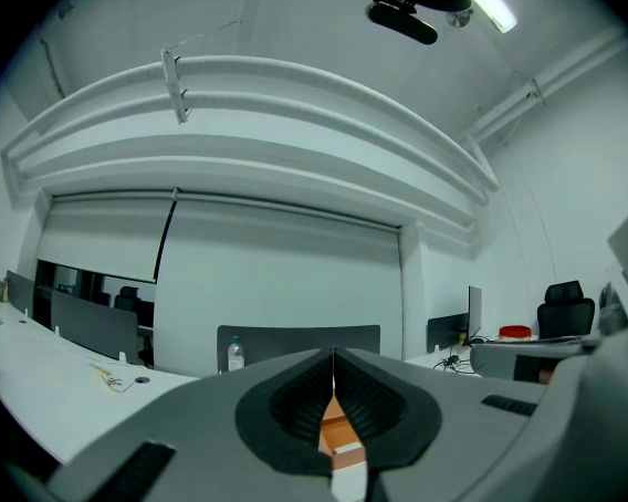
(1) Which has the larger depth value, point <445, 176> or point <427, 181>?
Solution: Point <427, 181>
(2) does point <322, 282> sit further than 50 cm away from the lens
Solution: Yes
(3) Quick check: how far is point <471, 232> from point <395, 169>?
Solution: 131 cm
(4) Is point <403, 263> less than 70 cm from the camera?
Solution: No
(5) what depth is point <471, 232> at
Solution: 150 cm
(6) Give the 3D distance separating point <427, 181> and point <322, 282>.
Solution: 132 cm
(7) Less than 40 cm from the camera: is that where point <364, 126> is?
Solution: No
